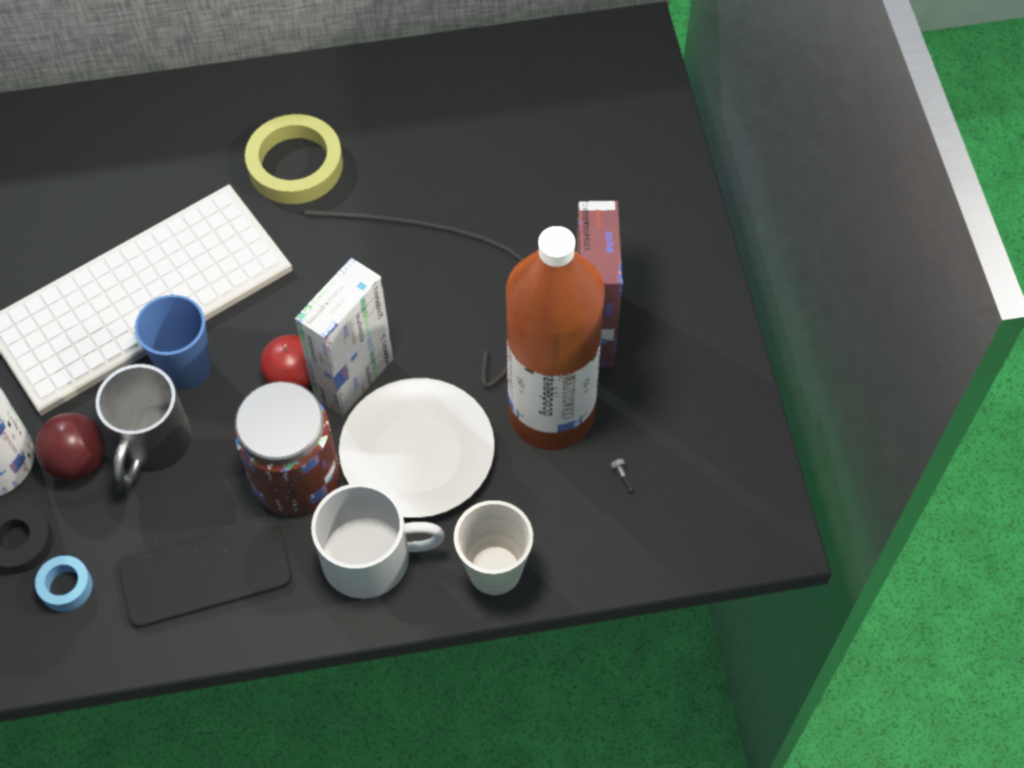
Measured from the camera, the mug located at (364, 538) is 153 centimeters away.
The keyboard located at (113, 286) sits 166 centimeters from the camera.
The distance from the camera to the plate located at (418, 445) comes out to 158 centimeters.
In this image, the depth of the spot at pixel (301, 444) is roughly 144 centimeters.
